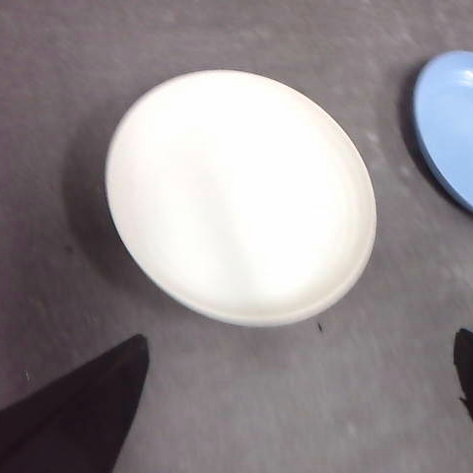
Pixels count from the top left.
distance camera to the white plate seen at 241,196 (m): 0.354
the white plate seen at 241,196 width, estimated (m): 0.204
